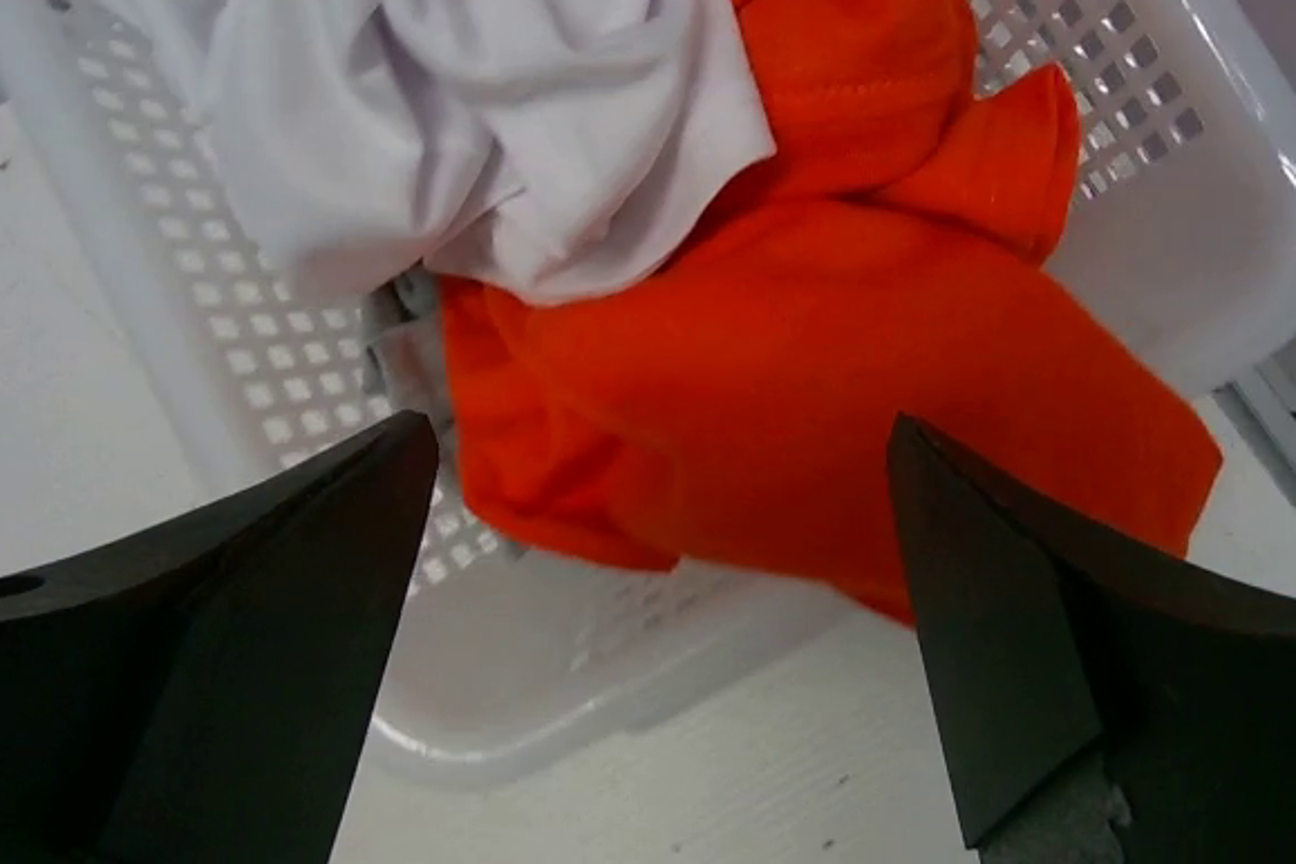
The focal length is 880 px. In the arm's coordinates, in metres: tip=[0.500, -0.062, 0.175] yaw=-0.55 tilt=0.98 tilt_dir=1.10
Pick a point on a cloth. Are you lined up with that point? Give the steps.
Cloth: at (439, 7)
Going straight down, the gripper lands at: (696, 433)
Error right in the image ≈ -0.052 m
Error up in the image ≈ 0.091 m
Image right, in the arm's axes = (cos(yaw), sin(yaw)) = (cos(-0.55), sin(-0.55)) = (0.853, -0.523)
Image up, in the arm's axes = (-sin(yaw), cos(yaw)) = (0.523, 0.853)
Move = error right * image right + error up * image up = -0.052 * (0.853, -0.523) + 0.091 * (0.523, 0.853) = (0.003, 0.105) m
New position = tip + move = (0.500, -0.062) + (0.003, 0.105) = (0.503, 0.043) m
Length of the move = sqrt(0.003^2 + 0.105^2) = 0.105 m
Lined up (within 0.02 m)? 0.105 >= 0.02, so no
